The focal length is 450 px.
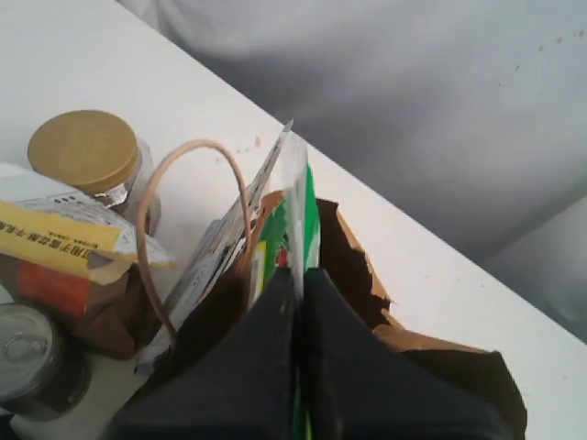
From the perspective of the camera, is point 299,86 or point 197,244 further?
point 299,86

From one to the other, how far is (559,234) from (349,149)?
0.350m

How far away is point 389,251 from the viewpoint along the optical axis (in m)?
0.593

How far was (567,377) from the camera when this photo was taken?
20.94 inches

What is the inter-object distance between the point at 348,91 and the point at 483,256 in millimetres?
363

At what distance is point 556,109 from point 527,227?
19.9 centimetres

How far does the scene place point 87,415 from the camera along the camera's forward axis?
0.438 metres

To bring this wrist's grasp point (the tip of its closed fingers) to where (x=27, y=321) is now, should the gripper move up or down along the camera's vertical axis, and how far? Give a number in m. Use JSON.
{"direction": "down", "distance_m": 0.063}

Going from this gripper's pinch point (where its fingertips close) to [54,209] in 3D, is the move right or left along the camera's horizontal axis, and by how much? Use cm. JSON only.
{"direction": "left", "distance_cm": 15.6}

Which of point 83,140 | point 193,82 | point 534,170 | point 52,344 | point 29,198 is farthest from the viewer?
point 193,82

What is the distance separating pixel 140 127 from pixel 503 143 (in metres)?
0.509

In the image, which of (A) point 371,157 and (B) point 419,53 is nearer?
(B) point 419,53

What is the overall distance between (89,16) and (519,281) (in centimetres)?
82.8

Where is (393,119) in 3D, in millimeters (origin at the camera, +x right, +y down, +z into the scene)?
(160, -130, 721)

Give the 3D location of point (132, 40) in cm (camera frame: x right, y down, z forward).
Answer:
(-26.2, -26.3, 74.6)

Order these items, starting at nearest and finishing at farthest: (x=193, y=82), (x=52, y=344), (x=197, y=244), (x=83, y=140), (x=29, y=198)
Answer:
1. (x=29, y=198)
2. (x=52, y=344)
3. (x=83, y=140)
4. (x=197, y=244)
5. (x=193, y=82)

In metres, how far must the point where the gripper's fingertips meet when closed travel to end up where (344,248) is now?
0.200

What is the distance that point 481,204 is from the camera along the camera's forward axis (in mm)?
709

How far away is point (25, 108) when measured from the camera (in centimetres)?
63.5

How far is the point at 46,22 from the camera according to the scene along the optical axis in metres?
0.743

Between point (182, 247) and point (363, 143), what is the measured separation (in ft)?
1.252

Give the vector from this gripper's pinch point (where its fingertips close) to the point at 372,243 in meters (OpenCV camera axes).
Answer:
(0.105, 0.022, 0.477)

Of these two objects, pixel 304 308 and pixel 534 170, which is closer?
pixel 304 308

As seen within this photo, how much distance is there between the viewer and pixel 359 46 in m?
0.681

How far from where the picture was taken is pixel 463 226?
75.5 centimetres

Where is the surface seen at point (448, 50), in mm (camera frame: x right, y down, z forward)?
(208, -200, 606)

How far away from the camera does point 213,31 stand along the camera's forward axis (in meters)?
0.847
